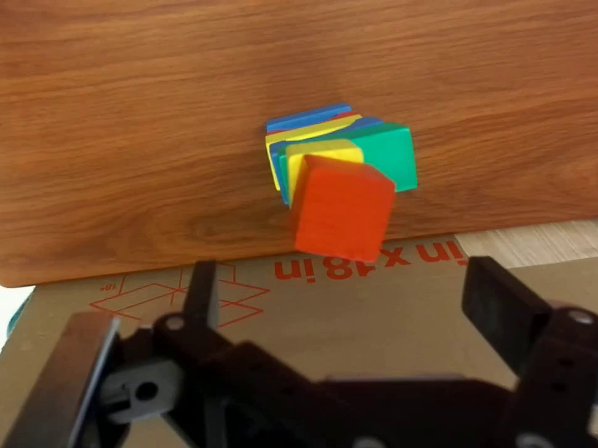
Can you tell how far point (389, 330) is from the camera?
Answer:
31.4 centimeters
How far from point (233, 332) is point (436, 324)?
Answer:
14.0 centimeters
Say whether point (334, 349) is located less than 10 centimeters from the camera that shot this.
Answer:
no
